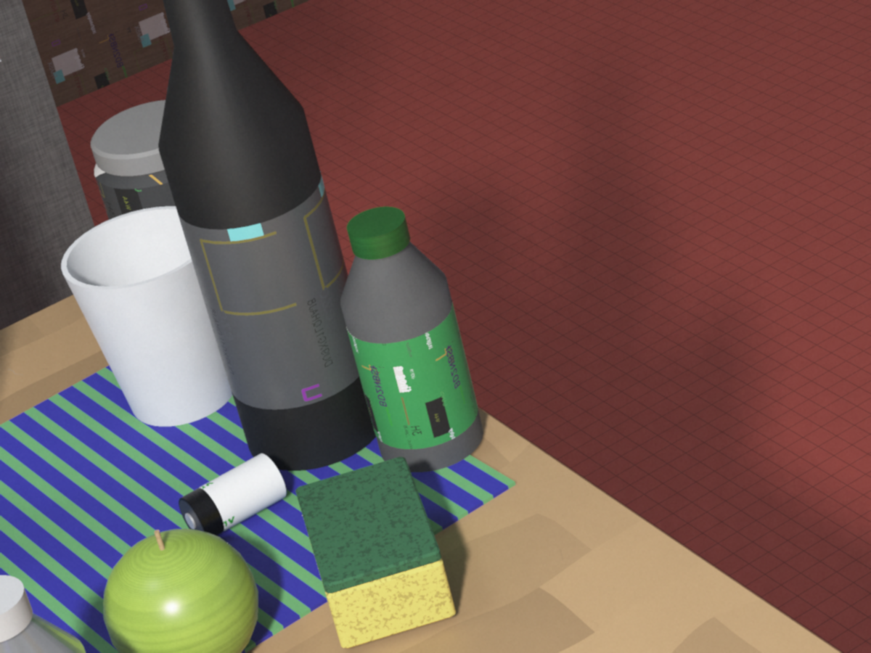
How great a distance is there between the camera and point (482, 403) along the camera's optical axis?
303.4 cm

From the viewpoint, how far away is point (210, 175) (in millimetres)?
1245

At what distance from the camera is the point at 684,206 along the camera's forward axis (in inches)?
131.19

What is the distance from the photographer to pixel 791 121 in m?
3.468

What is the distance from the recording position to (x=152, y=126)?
1.473 metres

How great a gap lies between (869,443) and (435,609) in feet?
5.493

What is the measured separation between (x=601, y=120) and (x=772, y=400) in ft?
2.590

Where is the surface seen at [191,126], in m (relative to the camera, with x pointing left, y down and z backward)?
(0.120, -0.098, -1.242)

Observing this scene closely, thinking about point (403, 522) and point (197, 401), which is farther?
point (197, 401)

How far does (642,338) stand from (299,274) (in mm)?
1830

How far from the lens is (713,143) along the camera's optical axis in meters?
3.463

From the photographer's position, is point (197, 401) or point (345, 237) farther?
point (345, 237)

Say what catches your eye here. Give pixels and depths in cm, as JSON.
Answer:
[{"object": "bottle", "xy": [408, 346], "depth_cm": 127.1}, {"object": "sponge", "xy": [375, 552], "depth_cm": 119.2}]

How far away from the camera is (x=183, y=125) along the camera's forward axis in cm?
124.5

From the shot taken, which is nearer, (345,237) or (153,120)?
(153,120)

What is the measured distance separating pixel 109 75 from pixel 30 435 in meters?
2.675

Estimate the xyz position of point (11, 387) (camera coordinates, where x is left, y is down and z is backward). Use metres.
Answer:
(0.249, 0.036, -1.479)

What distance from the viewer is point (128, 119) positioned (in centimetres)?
148.8
